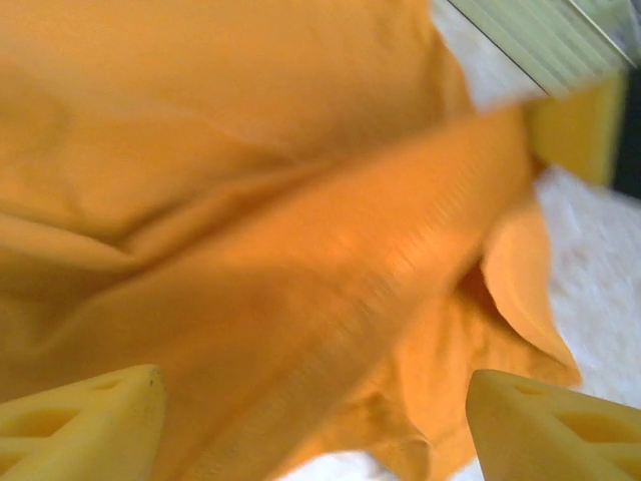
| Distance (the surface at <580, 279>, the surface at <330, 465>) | 318 millimeters |
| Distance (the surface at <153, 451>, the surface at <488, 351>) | 249 millimeters |
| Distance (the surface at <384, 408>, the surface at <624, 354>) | 303 millimeters |
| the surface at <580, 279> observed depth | 377 millimeters |
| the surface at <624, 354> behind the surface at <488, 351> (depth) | 89 millimeters |
